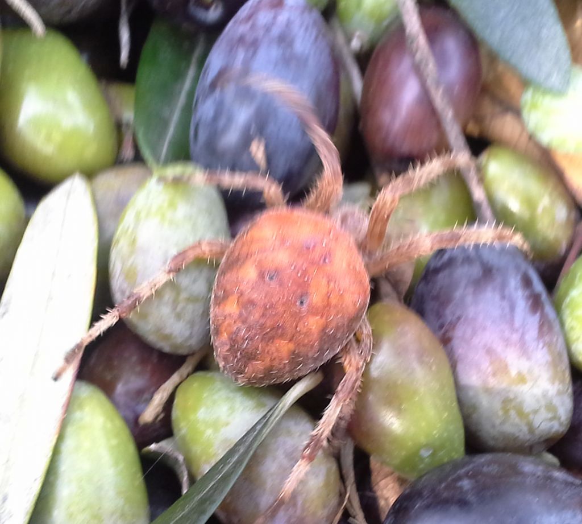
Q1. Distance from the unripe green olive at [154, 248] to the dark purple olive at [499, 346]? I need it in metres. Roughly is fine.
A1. approx 0.03 metres

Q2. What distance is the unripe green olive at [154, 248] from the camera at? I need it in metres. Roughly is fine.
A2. About 0.08 metres from the camera.

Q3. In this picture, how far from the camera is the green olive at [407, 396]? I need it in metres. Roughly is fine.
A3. 0.07 metres or so.

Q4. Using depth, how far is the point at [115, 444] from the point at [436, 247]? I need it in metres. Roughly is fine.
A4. Somewhere around 0.03 metres.

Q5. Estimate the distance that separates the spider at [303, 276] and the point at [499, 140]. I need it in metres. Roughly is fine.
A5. 0.03 metres or so.

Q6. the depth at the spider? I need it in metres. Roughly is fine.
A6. Roughly 0.07 metres.

